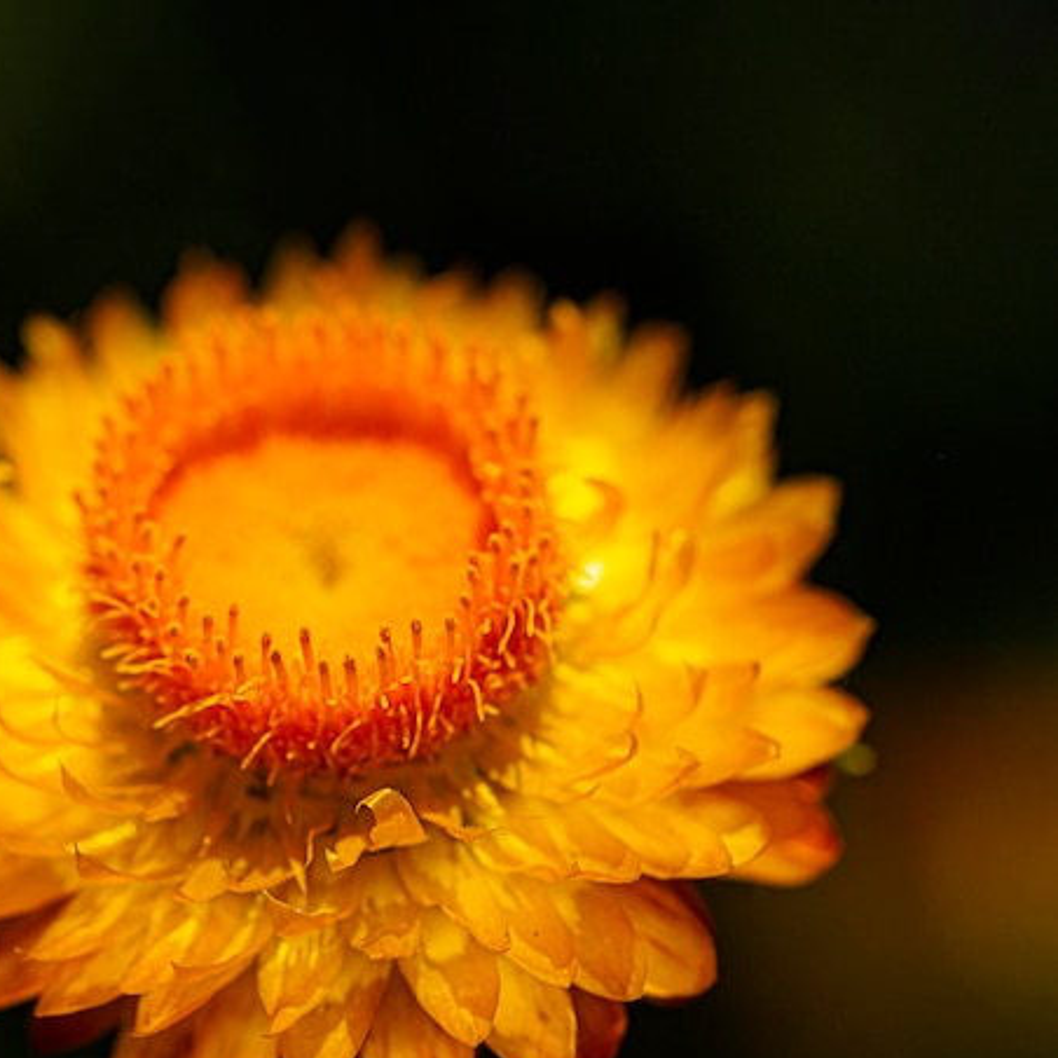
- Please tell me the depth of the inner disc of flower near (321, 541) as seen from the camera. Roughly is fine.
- 13cm
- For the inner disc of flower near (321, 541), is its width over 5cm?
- no
